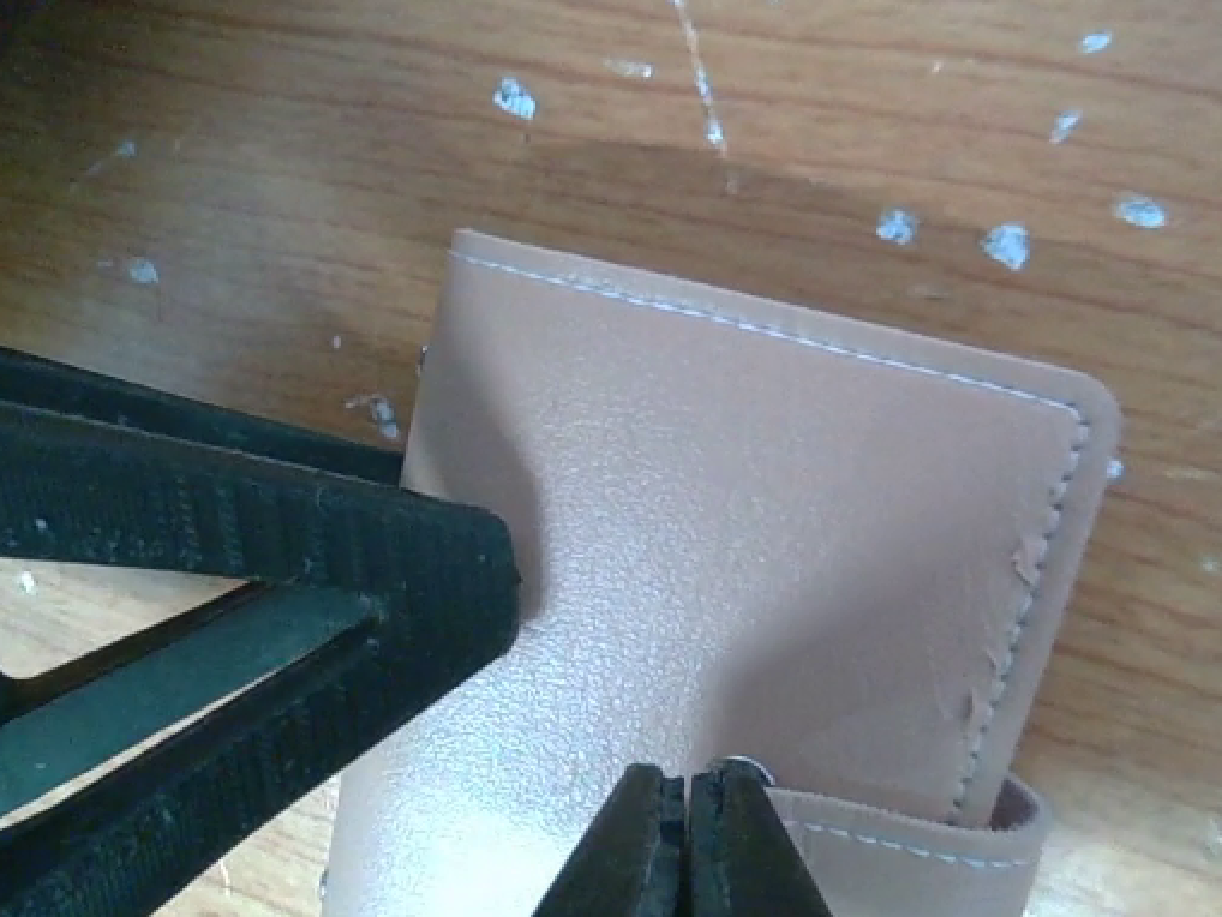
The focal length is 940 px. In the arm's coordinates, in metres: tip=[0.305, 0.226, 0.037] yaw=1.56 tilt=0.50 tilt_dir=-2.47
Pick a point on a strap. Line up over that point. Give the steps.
Strap: at (927, 894)
Spot straight below the gripper: (765, 717)
Error right in the picture ≈ 0.022 m
Error up in the picture ≈ -0.010 m
Picture right, in the arm's axes = (cos(yaw), sin(yaw)) = (cos(1.56), sin(1.56)) = (0.011, 1.000)
Picture up, in the arm's axes = (-sin(yaw), cos(yaw)) = (-1.000, 0.011)
Move = error right × picture right + error up × picture up = 0.022 × (0.011, 1.000) + (-0.010) × (-1.000, 0.011) = (0.010, 0.022) m
Target = tip + move = (0.305, 0.226) + (0.010, 0.022) = (0.315, 0.248) m
Distance to move = √(0.010² + 0.022²) = 0.024 m
Lined up to begin with (within 0.02 m)? 0.024 ≥ 0.02, so no
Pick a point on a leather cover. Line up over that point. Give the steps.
Leather cover: at (798, 526)
Spot straight below the gripper: (765, 717)
Error right in the picture ≈ 0.009 m
Error up in the picture ≈ 0.027 m
Picture right, in the arm's axes = (cos(yaw), sin(yaw)) = (cos(1.56), sin(1.56)) = (0.011, 1.000)
Picture up, in the arm's axes = (-sin(yaw), cos(yaw)) = (-1.000, 0.011)
Move = error right × picture right + error up × picture up = 0.009 × (0.011, 1.000) + 0.027 × (-1.000, 0.011) = (-0.027, 0.009) m
Target = tip + move = (0.305, 0.226) + (-0.027, 0.009) = (0.278, 0.235) m
Distance to move = √((-0.027)² + 0.009²) = 0.028 m
Lined up to begin with (within 0.02 m)? 0.028 ≥ 0.02, so no
